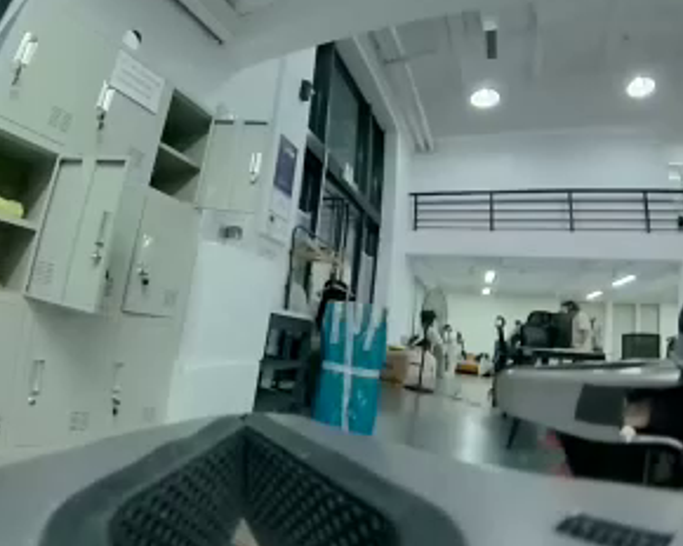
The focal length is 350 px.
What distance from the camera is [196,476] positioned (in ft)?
0.258

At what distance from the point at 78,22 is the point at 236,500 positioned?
129.3 centimetres

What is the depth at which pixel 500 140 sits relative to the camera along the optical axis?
685.3 cm

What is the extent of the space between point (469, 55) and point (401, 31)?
1.153 m

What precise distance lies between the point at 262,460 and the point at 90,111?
3.820ft

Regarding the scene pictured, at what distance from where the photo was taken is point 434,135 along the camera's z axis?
7.262 meters

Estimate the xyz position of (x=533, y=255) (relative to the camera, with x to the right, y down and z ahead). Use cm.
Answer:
(348.5, -27.1, 642.5)

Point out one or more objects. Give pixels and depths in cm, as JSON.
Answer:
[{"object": "open door", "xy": [102, 234], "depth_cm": 73.2}]

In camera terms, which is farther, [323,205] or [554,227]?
[554,227]

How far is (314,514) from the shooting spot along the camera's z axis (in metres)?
0.081

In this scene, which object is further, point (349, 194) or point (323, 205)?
point (349, 194)

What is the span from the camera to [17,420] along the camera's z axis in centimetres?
67.9

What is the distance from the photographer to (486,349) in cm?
687.1

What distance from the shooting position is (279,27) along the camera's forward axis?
178.1cm

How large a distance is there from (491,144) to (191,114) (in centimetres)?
692.0

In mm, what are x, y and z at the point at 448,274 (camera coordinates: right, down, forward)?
(2163, 37, 7364)

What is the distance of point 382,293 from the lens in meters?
6.139

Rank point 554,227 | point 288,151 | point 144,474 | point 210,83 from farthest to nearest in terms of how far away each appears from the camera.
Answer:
1. point 554,227
2. point 288,151
3. point 210,83
4. point 144,474
